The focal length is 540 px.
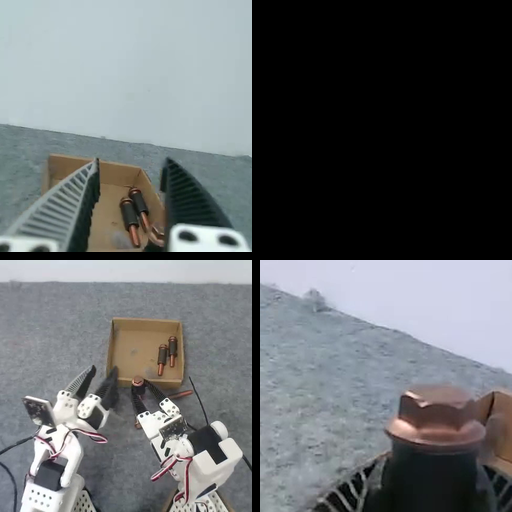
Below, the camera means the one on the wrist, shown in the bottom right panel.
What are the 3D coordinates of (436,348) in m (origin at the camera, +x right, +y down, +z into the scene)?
(0.044, -0.033, 0.478)

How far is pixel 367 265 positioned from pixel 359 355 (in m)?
0.105

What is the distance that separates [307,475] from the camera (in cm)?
28.4

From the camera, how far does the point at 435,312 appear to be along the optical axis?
0.473 metres

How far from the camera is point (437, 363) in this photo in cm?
44.7

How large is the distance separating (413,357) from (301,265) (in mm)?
167

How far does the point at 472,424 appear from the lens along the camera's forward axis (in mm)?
114

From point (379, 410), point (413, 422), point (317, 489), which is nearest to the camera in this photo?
point (413, 422)

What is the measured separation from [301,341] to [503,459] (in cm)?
20.8

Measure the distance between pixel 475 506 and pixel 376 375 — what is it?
0.298 metres

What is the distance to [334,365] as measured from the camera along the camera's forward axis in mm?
414

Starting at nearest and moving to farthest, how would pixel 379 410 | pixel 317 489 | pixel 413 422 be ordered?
1. pixel 413 422
2. pixel 317 489
3. pixel 379 410

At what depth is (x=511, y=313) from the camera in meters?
0.433

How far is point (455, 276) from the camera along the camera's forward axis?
0.452 m

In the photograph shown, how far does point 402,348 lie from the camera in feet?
1.531

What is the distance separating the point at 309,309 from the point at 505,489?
438 millimetres

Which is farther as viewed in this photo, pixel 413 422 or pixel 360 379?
pixel 360 379

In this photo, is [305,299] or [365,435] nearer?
[365,435]

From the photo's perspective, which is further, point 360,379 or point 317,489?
point 360,379

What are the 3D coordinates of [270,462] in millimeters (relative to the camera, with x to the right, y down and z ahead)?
(-58, 39, 291)

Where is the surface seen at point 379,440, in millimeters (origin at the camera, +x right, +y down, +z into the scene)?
(-3, 32, 324)

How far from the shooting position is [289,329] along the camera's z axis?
473mm

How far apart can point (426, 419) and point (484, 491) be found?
0.020 m
